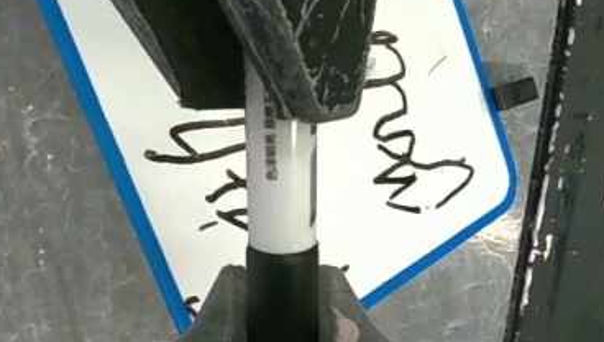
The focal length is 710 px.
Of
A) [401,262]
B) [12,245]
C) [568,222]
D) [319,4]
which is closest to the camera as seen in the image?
[319,4]

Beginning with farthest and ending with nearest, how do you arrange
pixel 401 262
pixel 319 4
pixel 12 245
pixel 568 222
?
pixel 12 245 → pixel 568 222 → pixel 401 262 → pixel 319 4

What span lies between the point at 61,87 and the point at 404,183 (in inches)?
8.51

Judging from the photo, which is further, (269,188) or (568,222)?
(568,222)

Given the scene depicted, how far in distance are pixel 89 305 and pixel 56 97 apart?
131 mm

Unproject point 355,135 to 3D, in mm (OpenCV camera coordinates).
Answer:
(24, -16, 326)

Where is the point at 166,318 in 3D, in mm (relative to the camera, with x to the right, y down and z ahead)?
(-86, 93, 445)

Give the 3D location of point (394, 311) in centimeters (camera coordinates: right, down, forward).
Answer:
(5.6, 8.6, 43.3)

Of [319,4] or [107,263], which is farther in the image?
[107,263]

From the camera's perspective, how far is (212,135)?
0.28 meters

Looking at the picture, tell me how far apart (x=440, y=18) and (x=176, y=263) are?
18.8 centimetres

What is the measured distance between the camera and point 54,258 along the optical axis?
0.44 meters

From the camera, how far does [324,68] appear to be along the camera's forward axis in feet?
0.28

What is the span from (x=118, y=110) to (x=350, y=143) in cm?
10.9

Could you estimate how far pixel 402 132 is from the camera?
34.4 centimetres

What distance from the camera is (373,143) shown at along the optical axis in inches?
13.07

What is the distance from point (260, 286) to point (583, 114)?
345 millimetres

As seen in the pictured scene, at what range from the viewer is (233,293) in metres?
0.12

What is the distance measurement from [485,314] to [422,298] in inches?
1.54

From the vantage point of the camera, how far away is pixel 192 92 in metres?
0.09

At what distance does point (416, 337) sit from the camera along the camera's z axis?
0.43 meters

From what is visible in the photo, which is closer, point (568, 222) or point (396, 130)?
point (396, 130)

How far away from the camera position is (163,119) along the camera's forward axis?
0.895ft
